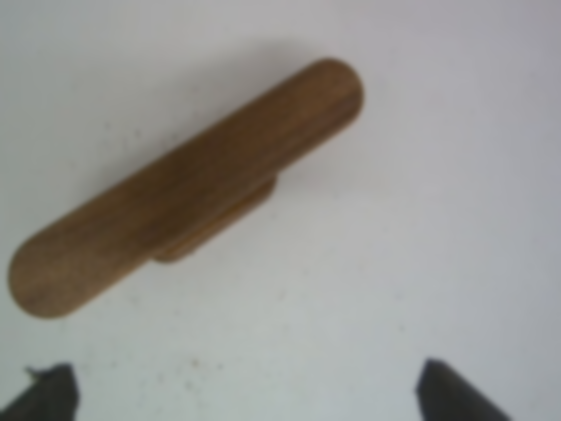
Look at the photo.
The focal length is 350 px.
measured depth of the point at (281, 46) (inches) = 13
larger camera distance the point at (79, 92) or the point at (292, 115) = point at (79, 92)
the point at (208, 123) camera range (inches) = 12
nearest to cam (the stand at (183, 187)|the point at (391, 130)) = stand at (183, 187)
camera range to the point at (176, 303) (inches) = 11
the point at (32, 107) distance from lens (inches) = 12
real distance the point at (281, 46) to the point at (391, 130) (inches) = 5
